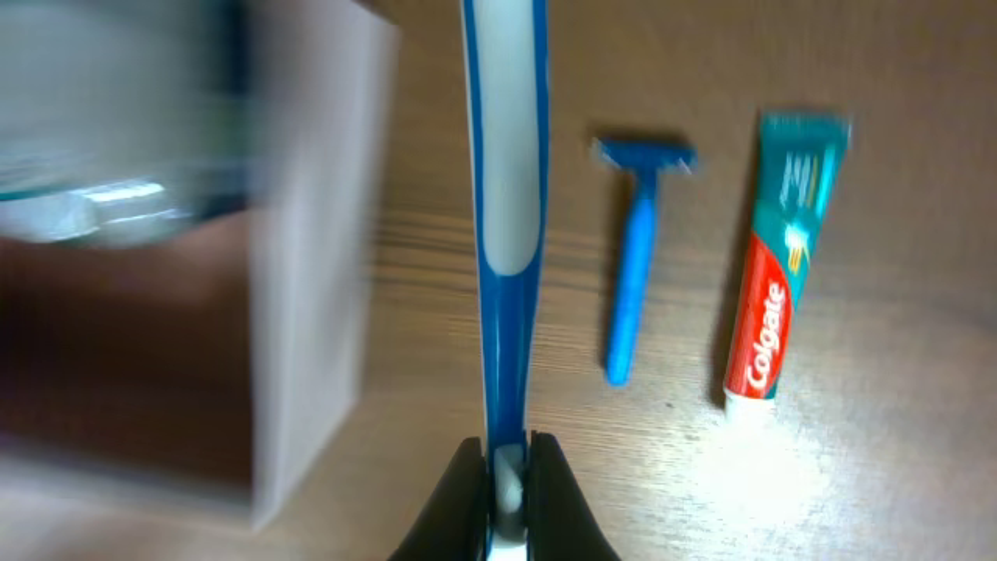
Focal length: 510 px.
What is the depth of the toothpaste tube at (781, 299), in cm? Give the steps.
Real size ≈ 13.5 cm
Edge pixels: (765, 417), (807, 115)
Size in pixels = √((807 - 765)² + (417 - 115)²) = 305 px
Distance = focal length × real size / size in pixels = 510 × 13.5 / 305 = 22.6 cm
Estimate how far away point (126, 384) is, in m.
0.27
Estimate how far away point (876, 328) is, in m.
0.24
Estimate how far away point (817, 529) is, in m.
0.27
